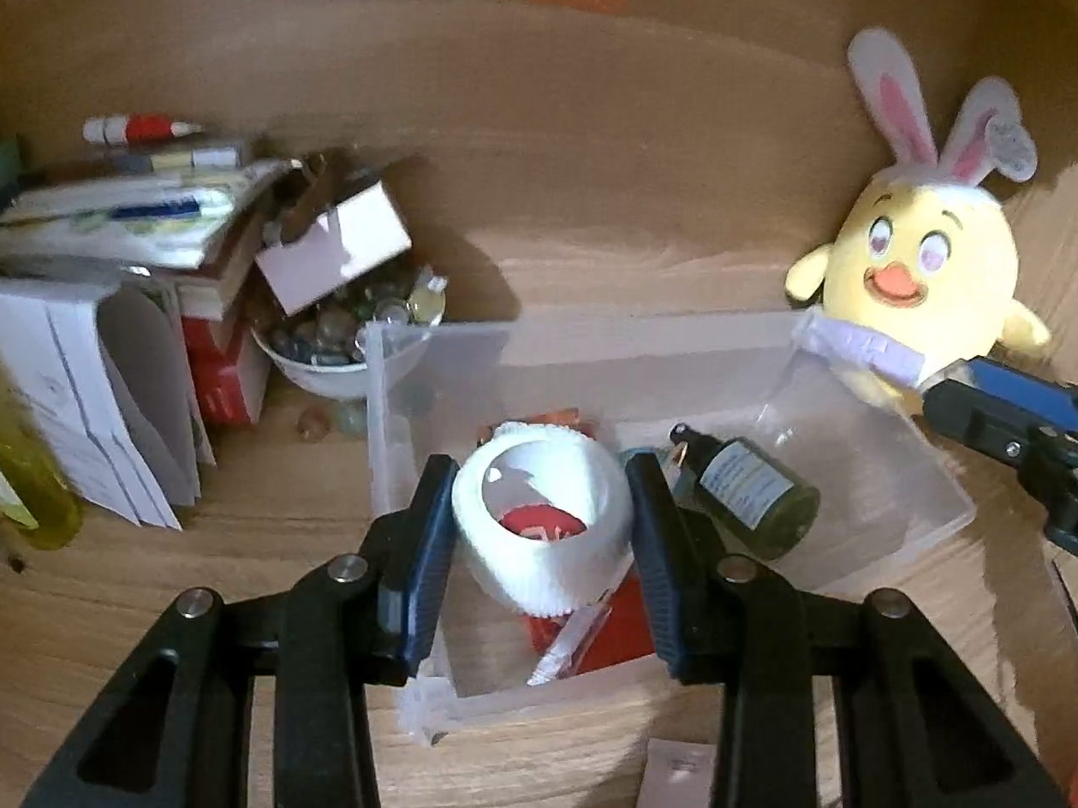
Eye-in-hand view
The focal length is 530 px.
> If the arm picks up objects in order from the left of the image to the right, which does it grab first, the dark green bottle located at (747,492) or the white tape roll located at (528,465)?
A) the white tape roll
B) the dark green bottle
A
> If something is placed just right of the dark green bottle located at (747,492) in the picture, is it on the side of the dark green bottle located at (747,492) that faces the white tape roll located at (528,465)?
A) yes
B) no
B
